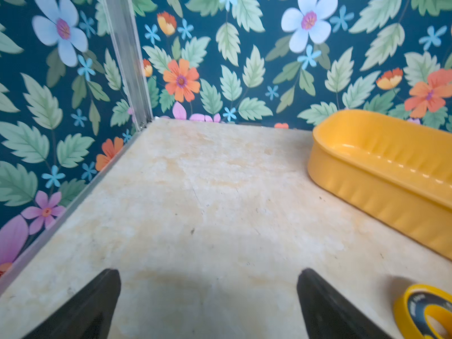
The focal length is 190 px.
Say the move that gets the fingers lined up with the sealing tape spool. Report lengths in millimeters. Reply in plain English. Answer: You'd go 182 mm right and 80 mm down.
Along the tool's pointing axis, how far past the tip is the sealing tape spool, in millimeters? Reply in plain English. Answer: Estimated 35 mm.
